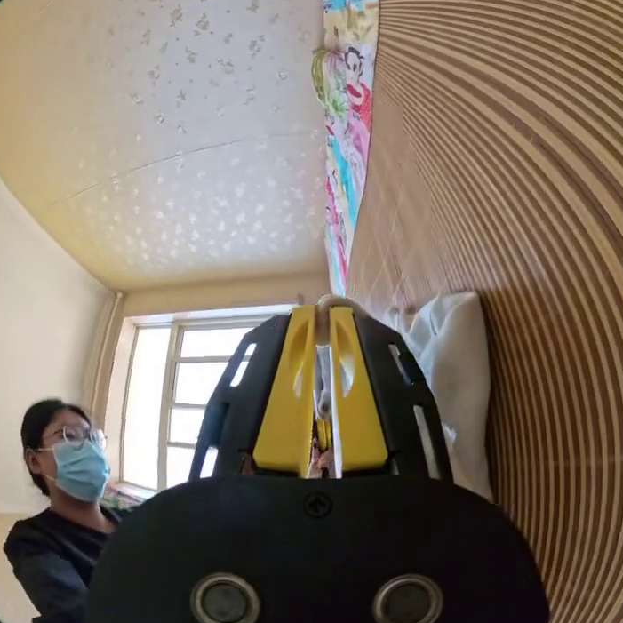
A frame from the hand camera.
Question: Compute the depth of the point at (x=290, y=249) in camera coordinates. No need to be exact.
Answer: 222 cm.

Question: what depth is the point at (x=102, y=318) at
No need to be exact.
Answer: 231 cm.

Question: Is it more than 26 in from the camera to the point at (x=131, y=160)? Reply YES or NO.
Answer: YES.

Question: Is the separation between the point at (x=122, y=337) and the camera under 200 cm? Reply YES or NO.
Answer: NO.

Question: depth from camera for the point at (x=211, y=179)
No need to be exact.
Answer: 147 cm.

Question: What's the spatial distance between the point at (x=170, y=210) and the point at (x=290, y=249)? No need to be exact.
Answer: 108 cm.

